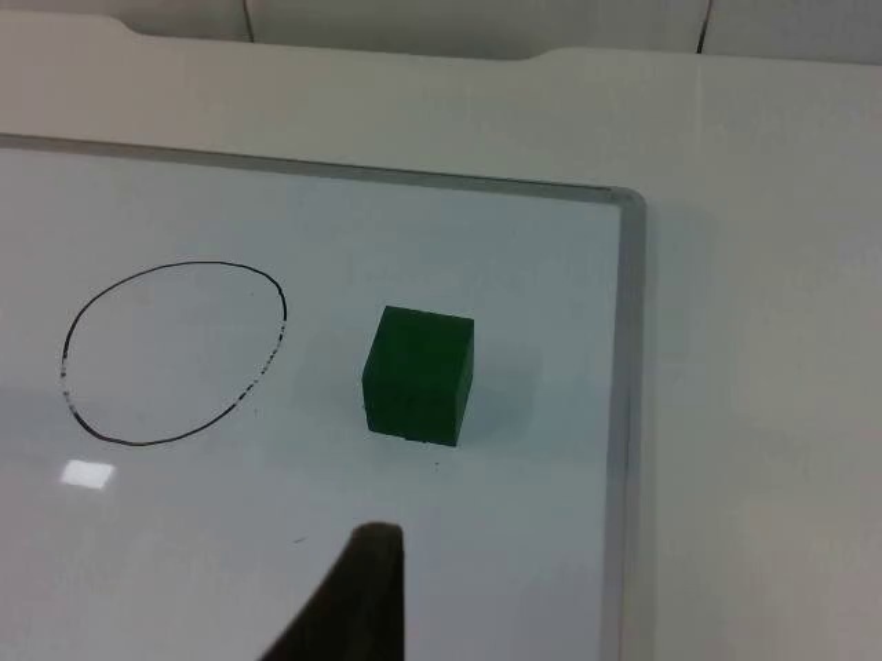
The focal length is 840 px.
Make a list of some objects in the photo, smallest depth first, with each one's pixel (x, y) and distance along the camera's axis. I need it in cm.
green cube: [418, 372], 40.6 cm
whiteboard: [188, 452], 44.0 cm

